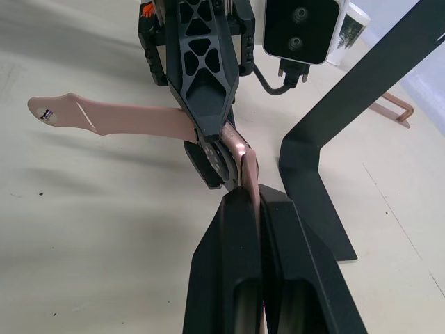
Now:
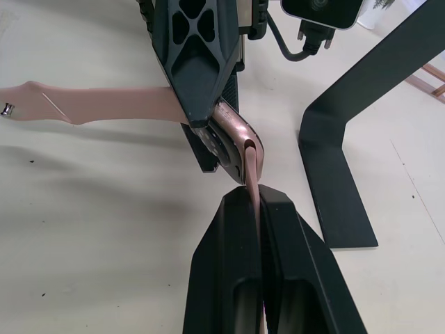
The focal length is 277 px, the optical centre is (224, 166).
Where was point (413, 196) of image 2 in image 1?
[386, 212]
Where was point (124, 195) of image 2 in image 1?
[124, 221]
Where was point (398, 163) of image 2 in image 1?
[370, 183]
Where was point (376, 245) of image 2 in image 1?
[355, 258]
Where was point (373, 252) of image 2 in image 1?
[353, 265]
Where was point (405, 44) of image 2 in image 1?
[360, 82]
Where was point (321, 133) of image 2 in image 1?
[299, 159]
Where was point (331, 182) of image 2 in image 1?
[310, 203]
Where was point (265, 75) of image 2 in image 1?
[245, 109]
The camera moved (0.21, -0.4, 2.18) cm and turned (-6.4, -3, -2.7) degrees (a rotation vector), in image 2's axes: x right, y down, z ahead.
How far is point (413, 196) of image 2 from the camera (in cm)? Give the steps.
Same point in image 1: (386, 212)
Lens distortion: small
With the camera's turn undone = (386, 212) rotated by (6.4, 3, 2.7) degrees = (402, 190)
Parallax in x = 402 - 413 = -11 px
Pixels from centre = 402 - 224 = 178 px
Depth = (focal length * move right - pixels from centre * move ahead) / parallax = (277 * 0.21 - 178 * 2.18) / (-11) = (58.17 - 388.04) / (-11) = -329.87 / (-11) = 30.0 cm
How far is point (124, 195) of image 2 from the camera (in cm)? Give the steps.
Same point in image 1: (124, 221)
Lens distortion: small
With the camera's turn undone = (124, 221) rotated by (6.4, 3, 2.7) degrees = (140, 184)
Parallax in x = 140 - 124 = 16 px
Pixels from centre = 140 - 224 = -84 px
Depth = (focal length * move right - pixels from centre * move ahead) / parallax = (277 * 0.21 - (-84) * 2.18) / 16 = (58.17 - (-183.12)) / 16 = 241.29 / 16 = 15.1 cm
